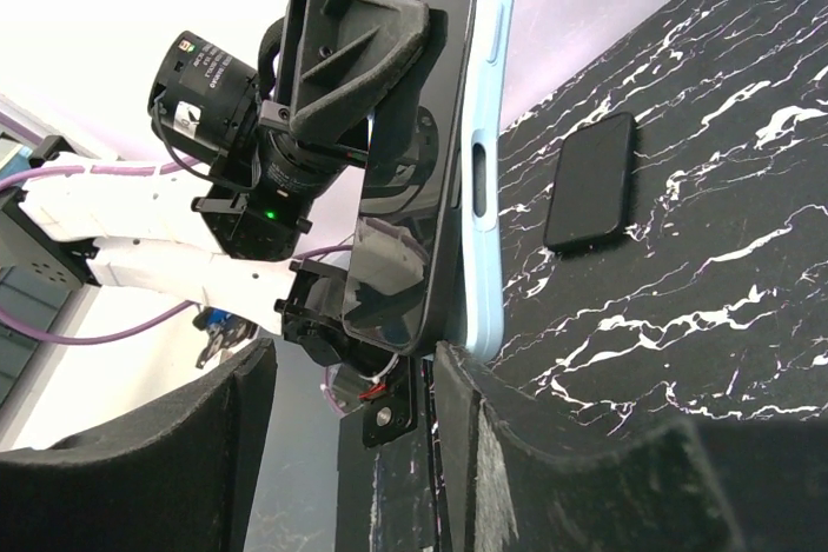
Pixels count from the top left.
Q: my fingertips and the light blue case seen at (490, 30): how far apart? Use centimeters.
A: 9.6 cm
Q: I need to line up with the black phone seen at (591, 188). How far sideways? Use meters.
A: right by 0.208 m
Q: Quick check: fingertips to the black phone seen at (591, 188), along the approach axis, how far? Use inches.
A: 11.3 in
